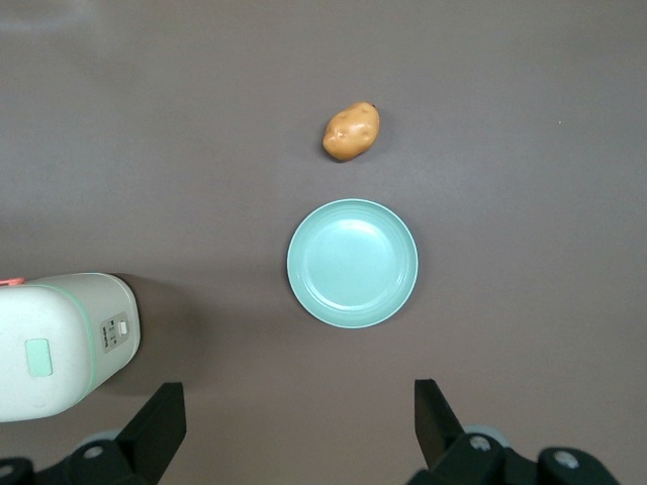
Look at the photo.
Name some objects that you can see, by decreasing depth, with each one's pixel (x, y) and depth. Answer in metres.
turquoise plate: [352, 263], 0.602 m
brown potato: [354, 129], 0.543 m
white toaster: [62, 337], 0.450 m

